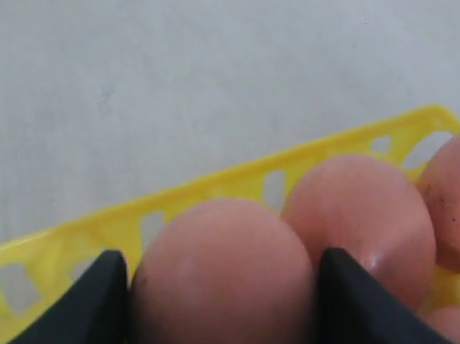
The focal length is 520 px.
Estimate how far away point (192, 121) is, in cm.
25.4
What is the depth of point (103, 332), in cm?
9.6
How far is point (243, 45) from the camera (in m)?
0.293
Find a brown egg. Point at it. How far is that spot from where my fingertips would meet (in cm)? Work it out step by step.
Where the fingertips would meet: at (223, 287), depth ≈ 12.0 cm
Brown egg: at (221, 334), depth ≈ 9.4 cm
Forward = object depth - fingertip depth = 9.4 - 12.0 = -2.6 cm
Right of the fingertips ≈ 0.0 cm
Down from the fingertips ≈ 0.2 cm
Total distance = sqrt(forward^2 + right^2 + down^2) = sqrt((-2.6)^2 + 0.0^2 + 0.2^2) = 2.6 cm
